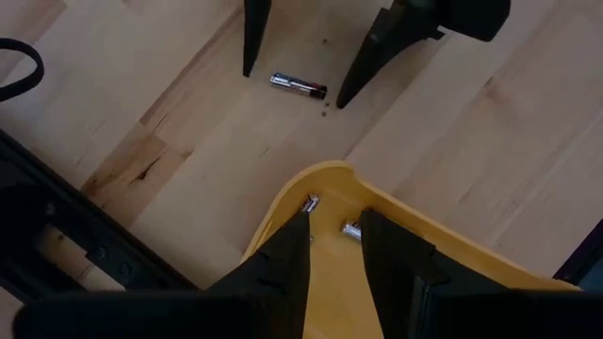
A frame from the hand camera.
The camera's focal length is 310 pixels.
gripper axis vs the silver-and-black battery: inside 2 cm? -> No
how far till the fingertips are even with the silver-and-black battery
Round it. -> Roughly 14 cm.
